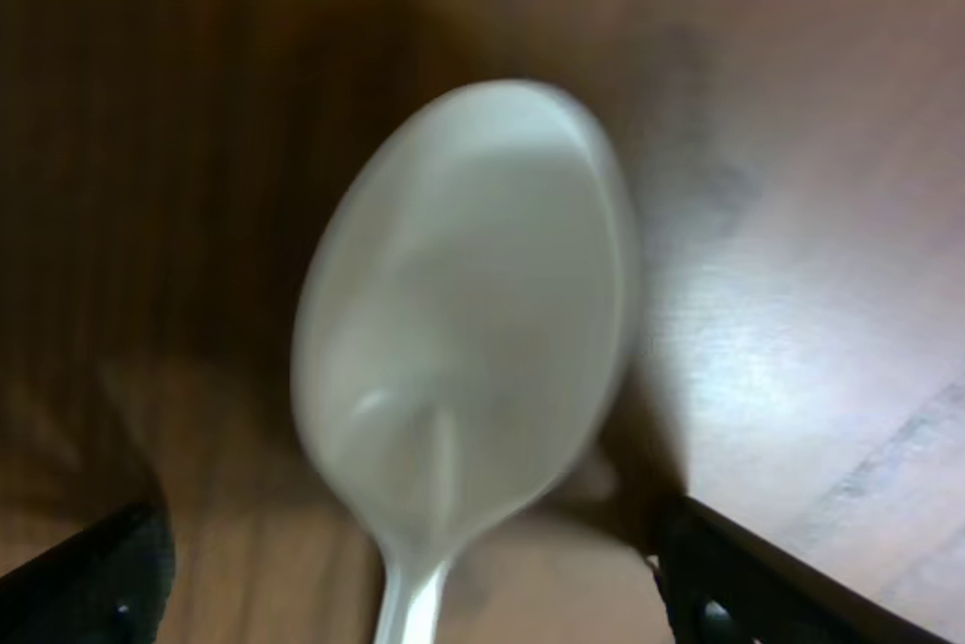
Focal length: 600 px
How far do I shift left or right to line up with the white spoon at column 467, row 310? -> 0.3 inches right.
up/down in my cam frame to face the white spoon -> Up.
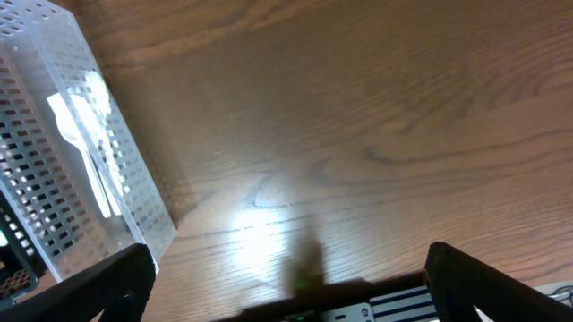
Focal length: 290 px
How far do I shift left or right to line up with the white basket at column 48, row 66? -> 9.2 inches left.
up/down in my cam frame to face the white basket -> Up.
